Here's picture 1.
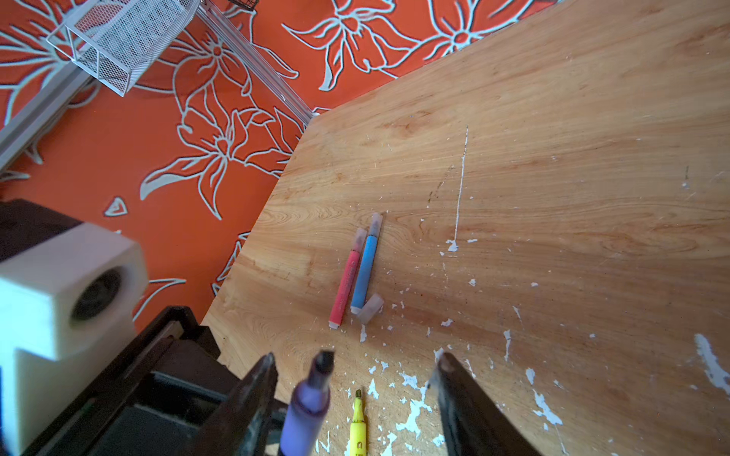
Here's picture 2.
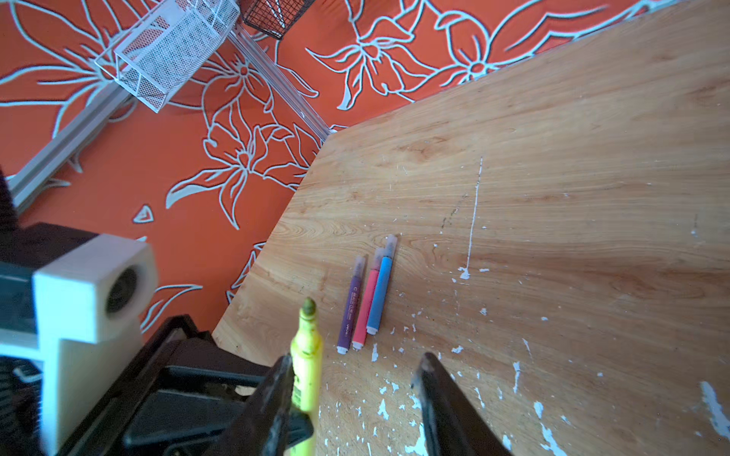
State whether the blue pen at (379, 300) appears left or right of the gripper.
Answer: right
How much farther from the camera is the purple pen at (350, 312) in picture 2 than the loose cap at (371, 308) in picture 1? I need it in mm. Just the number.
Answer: 53
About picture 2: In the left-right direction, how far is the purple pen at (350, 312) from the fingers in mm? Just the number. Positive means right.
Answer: -6
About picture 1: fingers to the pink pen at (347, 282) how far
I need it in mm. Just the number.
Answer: 257
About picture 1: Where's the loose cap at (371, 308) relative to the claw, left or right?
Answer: right
